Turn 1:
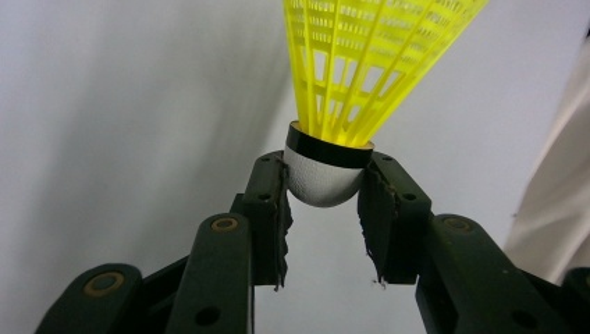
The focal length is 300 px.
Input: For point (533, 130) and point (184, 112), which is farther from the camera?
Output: The more distant is point (533, 130).
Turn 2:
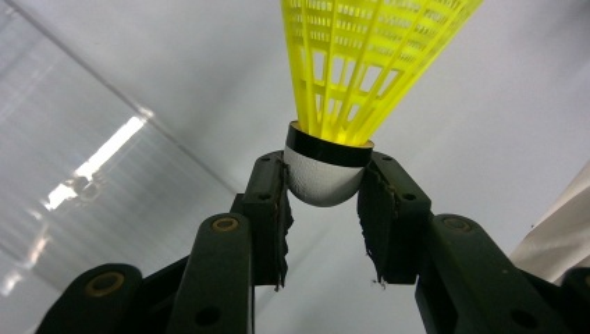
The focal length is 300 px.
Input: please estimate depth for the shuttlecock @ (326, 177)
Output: About 3.5 inches from the camera.
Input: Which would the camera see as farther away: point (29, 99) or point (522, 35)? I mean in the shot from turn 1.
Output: Point (522, 35), it's more distant.
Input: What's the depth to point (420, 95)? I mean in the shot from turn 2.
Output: That's 10.2 inches.
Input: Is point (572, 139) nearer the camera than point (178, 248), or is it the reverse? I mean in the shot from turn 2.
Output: Point (178, 248) is nearer.
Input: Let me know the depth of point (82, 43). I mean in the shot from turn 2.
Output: Estimated at 8.8 inches.
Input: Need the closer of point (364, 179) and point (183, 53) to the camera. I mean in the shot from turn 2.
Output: The closer one is point (364, 179).
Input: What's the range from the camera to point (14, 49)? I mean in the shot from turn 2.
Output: Roughly 8.6 inches.
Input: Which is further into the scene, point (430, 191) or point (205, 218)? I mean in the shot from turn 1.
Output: Probably point (430, 191).
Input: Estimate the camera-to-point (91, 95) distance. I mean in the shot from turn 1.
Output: About 5.5 inches from the camera.
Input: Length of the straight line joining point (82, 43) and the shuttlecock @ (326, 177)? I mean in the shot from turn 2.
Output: That's roughly 9.3 inches.
